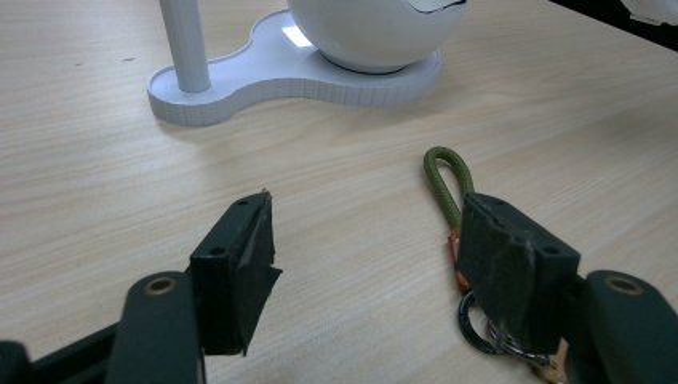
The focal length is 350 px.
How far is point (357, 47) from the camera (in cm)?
23.4
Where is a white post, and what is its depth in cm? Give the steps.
Location: (183, 28)
Edges: (171, 48), (204, 40)
Span in the image = sqrt((204 - 171)^2 + (48 - 40)^2) = 34 px
Physical span: about 1.9 cm
Depth = focal length * physical span / span in the image = 350 * 1.9 / 34 = 19.6 cm
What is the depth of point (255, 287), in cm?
8.3
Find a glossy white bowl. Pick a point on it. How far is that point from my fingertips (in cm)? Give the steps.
Where the fingertips would meet: at (368, 215), depth: about 11.4 cm
Glossy white bowl: at (373, 36), depth: about 22.4 cm
Forward = object depth - fingertip depth = 22.4 - 11.4 = 11.0 cm
Right of the fingertips: about 1.2 cm
Down from the fingertips: about -10.8 cm
Total distance = sqrt(forward^2 + right^2 + down^2) = sqrt(11.0^2 + 1.2^2 + (-10.8)^2) = 15.5 cm
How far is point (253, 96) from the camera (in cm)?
23.9
